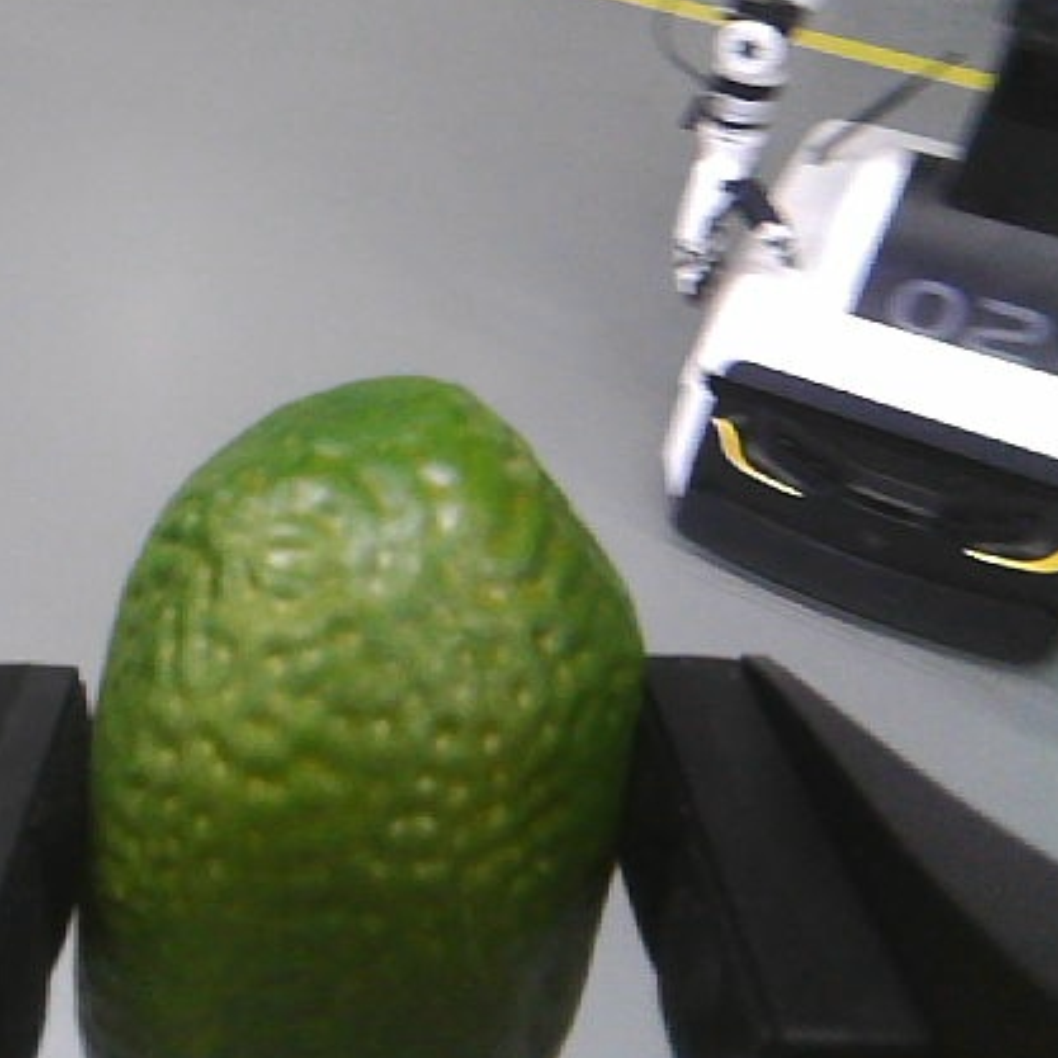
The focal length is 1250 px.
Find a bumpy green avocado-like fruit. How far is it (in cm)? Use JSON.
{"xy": [374, 673], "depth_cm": 10.0}
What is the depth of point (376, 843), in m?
0.100
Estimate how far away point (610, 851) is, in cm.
12.0
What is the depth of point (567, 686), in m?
0.106
